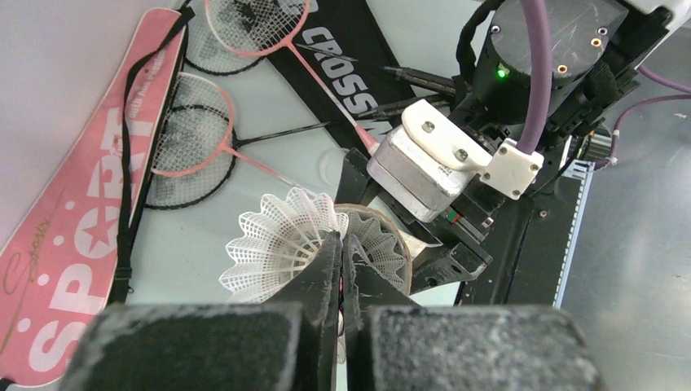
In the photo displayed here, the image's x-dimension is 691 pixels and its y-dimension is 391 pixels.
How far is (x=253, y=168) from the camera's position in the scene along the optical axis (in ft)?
1.99

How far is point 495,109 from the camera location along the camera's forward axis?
0.21 m

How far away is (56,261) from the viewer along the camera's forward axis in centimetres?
58.9

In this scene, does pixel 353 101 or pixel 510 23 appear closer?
pixel 510 23

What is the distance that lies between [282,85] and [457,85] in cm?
31.1

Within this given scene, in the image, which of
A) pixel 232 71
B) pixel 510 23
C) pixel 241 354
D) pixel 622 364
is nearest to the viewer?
pixel 241 354

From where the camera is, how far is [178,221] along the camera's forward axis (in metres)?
0.60

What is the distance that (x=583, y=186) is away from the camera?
524 mm

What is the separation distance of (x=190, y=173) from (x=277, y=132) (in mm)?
167

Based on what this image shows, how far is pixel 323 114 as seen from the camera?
612 millimetres

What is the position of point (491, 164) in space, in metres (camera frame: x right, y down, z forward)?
(0.070, -0.016, 0.170)

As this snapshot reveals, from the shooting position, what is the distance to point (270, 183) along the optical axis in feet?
1.95

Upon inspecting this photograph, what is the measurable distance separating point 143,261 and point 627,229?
2.479 feet

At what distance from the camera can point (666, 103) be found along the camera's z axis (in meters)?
0.54

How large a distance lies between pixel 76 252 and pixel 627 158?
903 mm

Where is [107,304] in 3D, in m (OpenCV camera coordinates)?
(-0.382, 0.172, 0.552)

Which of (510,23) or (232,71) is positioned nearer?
(510,23)
